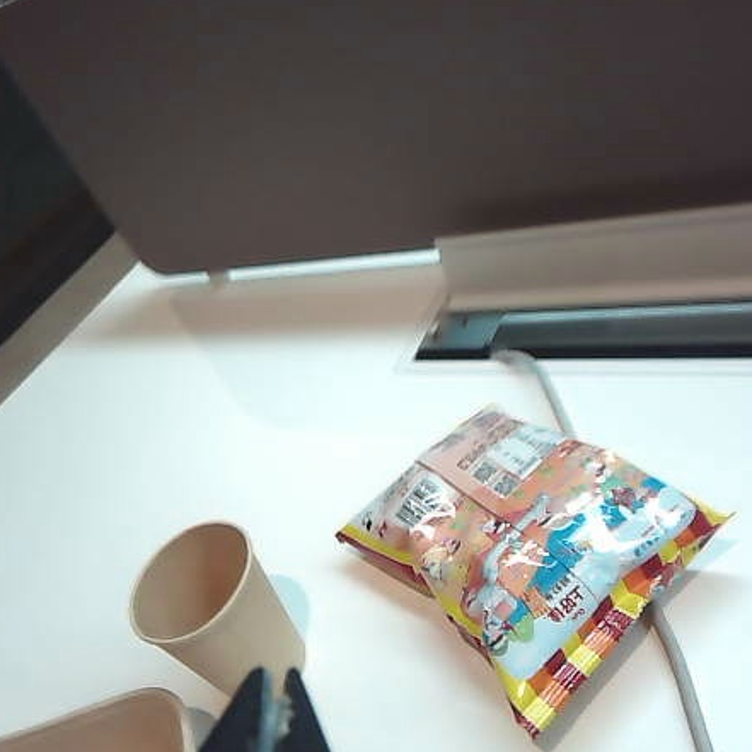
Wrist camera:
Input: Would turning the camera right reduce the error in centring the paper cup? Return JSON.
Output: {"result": "no"}
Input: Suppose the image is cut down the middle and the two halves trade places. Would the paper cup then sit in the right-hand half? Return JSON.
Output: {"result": "yes"}
